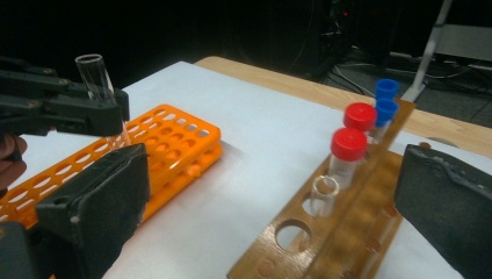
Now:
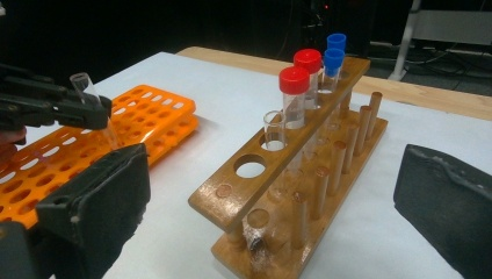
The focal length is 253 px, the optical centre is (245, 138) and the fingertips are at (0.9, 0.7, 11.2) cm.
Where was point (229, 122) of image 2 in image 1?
[253, 150]
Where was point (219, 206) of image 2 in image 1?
out of view
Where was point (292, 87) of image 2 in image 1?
[348, 154]
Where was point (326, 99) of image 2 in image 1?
[372, 151]
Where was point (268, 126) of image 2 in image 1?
[319, 194]
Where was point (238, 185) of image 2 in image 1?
[282, 262]
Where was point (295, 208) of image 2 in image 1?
out of view
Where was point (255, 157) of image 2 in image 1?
[299, 223]
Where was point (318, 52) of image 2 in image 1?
[371, 108]
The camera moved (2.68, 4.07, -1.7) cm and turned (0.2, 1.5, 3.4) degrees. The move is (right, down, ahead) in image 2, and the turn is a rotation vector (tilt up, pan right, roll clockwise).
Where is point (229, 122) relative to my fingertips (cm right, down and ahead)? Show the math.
In image 1: (253, 150)
Lens distortion: small
Without the rotation = (253, 150) rotated by (-0.2, -1.5, -3.4) degrees = (247, 151)
Parallax in y = 151 − 122 = 29 px
Pixels from centre = 151 − 138 = 13 px
Depth = (focal length × move down − pixels from centre × move ahead) ÷ parallax = (253 × 4.07 − 13 × (-1.7)) ÷ 29 = (1029.71 − (-22.1)) ÷ 29 = 1051.81 ÷ 29 = 36.3 cm
Right of the camera = (x − centre x) × depth ÷ focal length = (229 − 245) × 36.3 ÷ 253 = -2.3 cm
Down from the camera = (y − centre y) × depth ÷ focal length = (122 − 138) × 36.3 ÷ 253 = -2.3 cm
From the fingertips = (right, down, depth) − fingertips = (-2.3, -2.3, 36.3) − (0.9, 0.7, 11.2) = (-3.2, -3.0, 25.1) cm
Would closing now pinch that exact spot? no
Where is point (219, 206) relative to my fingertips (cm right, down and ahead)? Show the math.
In image 1: out of view, so can't triangulate
Depth by eye ≈ 15.3 cm
Right of the camera = (x − centre x) × depth ÷ focal length = (219 − 245) × 15.3 ÷ 253 = -1.6 cm
Down from the camera = (y − centre y) × depth ÷ focal length = (206 − 138) × 15.3 ÷ 253 = 4.1 cm
From the fingertips = (right, down, depth) − fingertips = (-1.6, 4.1, 15.3) − (0.9, 0.7, 11.2) = (-2.5, 3.4, 4.1) cm
Would closing now pinch that exact spot? no
